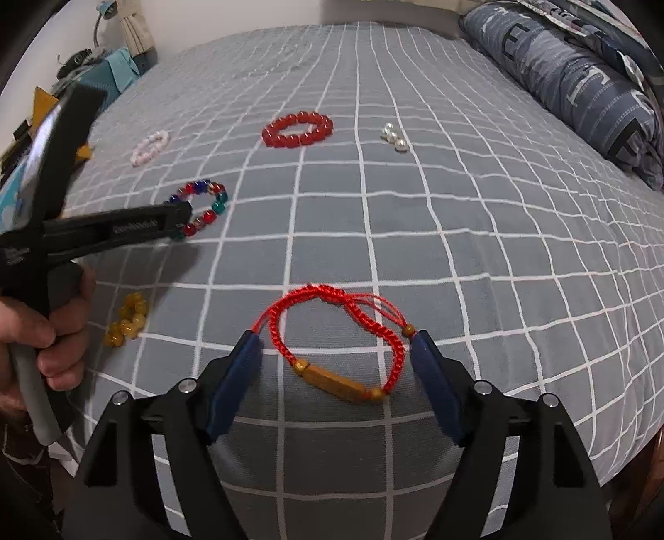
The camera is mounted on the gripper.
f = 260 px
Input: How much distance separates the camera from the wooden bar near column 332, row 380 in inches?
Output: The distance between the lens and the wooden bar near column 332, row 380 is 4.3 in.
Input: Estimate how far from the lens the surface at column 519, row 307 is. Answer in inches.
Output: The camera depth at the surface at column 519, row 307 is 5.2 in.
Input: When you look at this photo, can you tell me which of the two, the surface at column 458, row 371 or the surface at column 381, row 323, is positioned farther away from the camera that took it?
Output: Seen from the camera, of the surface at column 458, row 371 and the surface at column 381, row 323 the further one is the surface at column 381, row 323.
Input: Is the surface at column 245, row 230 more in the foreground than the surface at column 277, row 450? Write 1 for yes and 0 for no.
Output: 0
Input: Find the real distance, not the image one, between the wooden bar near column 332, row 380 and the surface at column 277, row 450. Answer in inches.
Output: The segment joining the wooden bar near column 332, row 380 and the surface at column 277, row 450 has a length of 1.7 in.
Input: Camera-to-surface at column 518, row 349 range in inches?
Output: The range from the camera to the surface at column 518, row 349 is 4.6 in.
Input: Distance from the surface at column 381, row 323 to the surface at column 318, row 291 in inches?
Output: Straight-line distance, the surface at column 318, row 291 to the surface at column 381, row 323: 1.5 in.
